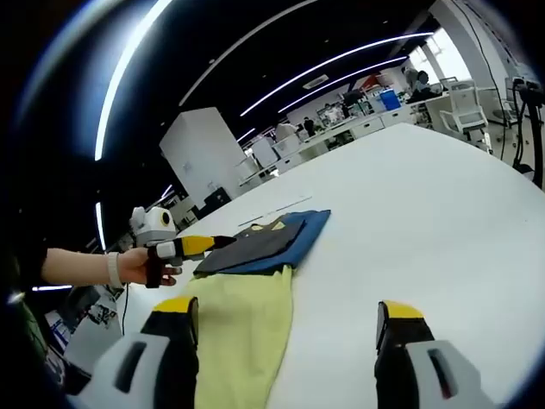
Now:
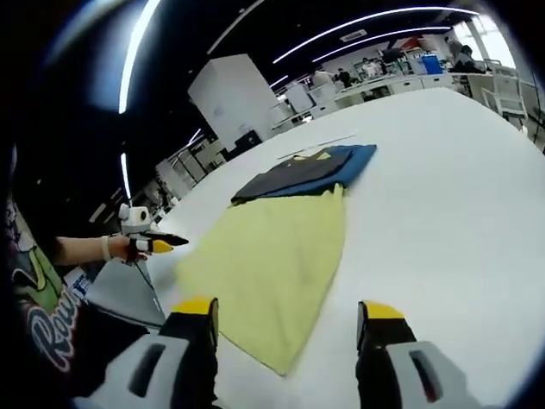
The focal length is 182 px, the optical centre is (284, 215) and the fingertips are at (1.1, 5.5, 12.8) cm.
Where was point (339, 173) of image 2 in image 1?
[289, 249]
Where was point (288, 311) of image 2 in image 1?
[240, 398]
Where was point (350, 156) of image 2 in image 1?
[303, 226]
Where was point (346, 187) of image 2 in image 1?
[295, 267]
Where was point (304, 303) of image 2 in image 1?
[254, 392]
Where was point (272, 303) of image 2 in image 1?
[226, 385]
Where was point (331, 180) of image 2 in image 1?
[280, 261]
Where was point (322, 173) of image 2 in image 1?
[274, 250]
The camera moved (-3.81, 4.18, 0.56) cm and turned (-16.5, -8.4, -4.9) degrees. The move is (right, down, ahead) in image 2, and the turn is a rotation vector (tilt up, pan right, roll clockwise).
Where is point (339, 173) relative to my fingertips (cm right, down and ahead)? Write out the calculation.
Match in image 1: (289, 249)
Lens distortion: too large to triangulate
Estimated depth ≈ 27.5 cm
Right of the camera ≈ 8.7 cm
Down from the camera ≈ -6.8 cm
Offset = (right, down, depth) − fingertips = (8.7, -6.8, 27.5) − (1.1, 5.5, 12.8) = (7.6, -12.3, 14.7) cm
Between the fingers? no
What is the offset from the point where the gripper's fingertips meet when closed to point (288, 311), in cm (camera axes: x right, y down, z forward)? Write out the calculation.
Match in image 1: (240, 398)
Lens distortion: too large to triangulate
Estimated depth ≈ 14.5 cm
Right of the camera ≈ 0.3 cm
Down from the camera ≈ 8.4 cm
Offset = (right, down, depth) − fingertips = (0.3, 8.4, 14.5) − (1.1, 5.5, 12.8) = (-0.8, 2.9, 1.7) cm
Between the fingers? no
